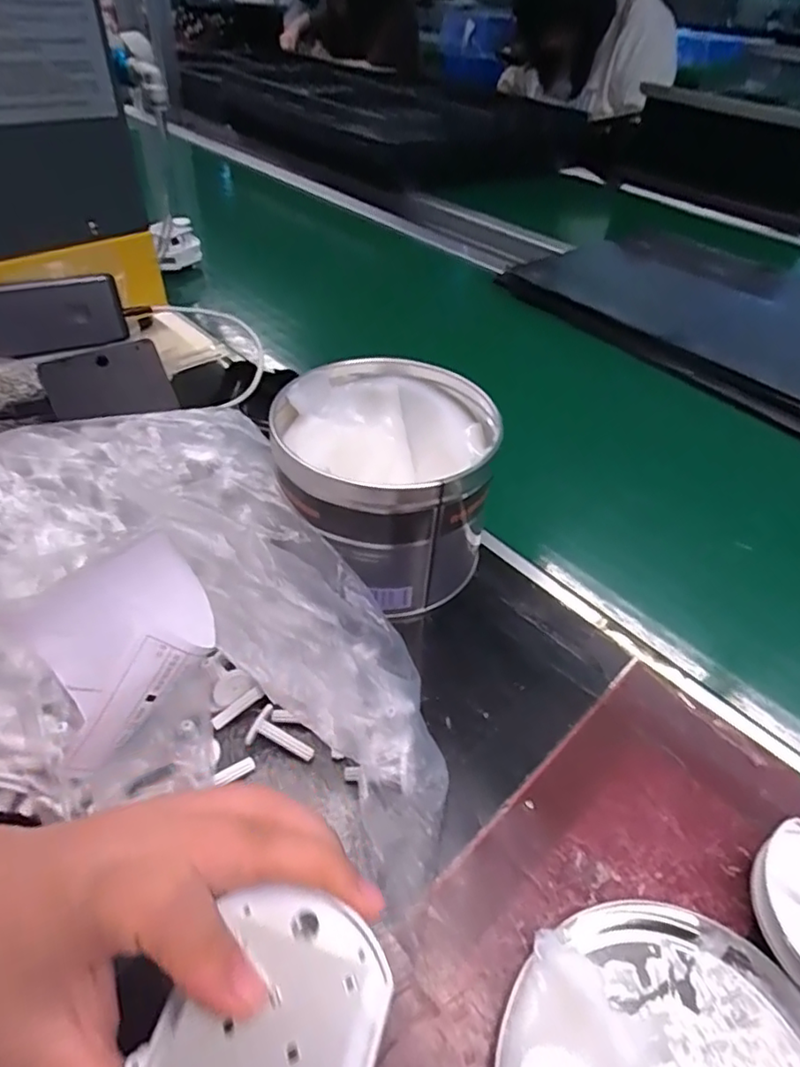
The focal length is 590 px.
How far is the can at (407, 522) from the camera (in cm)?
36.0
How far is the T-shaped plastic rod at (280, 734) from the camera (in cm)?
28.8
